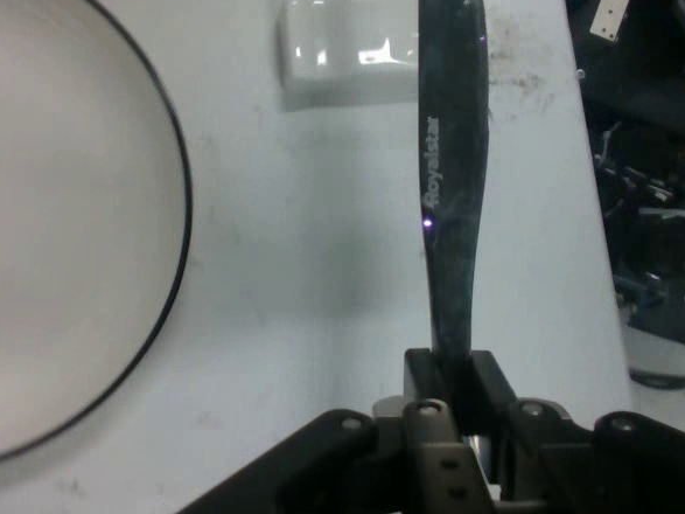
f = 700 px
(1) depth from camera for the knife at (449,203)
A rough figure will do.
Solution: 6 inches.
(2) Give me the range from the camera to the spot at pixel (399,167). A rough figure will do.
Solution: 11 inches.
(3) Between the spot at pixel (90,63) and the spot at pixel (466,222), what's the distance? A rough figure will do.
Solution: 6 inches.
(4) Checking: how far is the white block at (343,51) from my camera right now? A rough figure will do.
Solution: 10 inches.
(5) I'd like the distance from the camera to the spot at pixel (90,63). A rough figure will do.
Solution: 10 inches.
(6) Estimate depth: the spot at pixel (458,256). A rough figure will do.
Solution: 7 inches.
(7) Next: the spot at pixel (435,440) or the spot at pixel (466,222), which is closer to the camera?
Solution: The spot at pixel (435,440).
